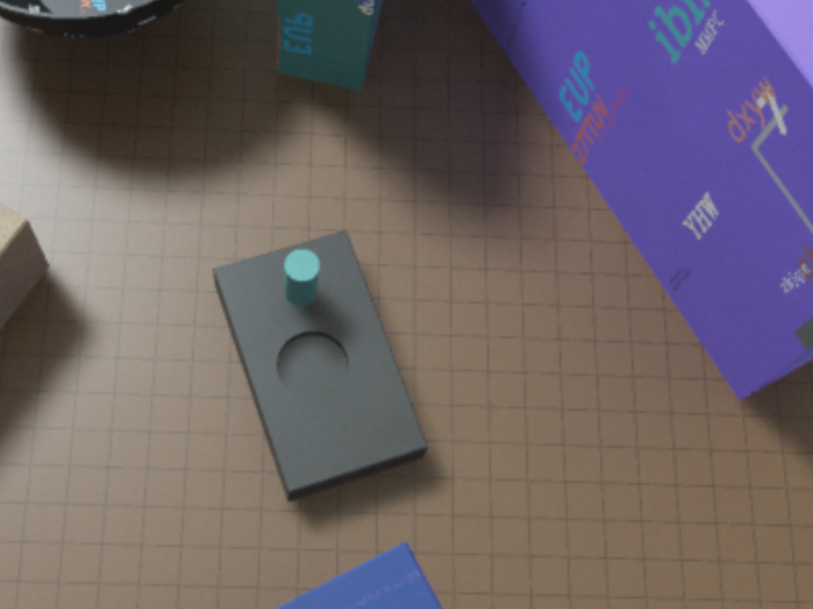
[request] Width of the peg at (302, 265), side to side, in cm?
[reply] 1.1
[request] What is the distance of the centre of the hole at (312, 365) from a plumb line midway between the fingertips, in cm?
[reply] 11.9
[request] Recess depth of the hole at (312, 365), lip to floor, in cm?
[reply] 0.4
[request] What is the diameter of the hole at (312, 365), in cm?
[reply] 2.4
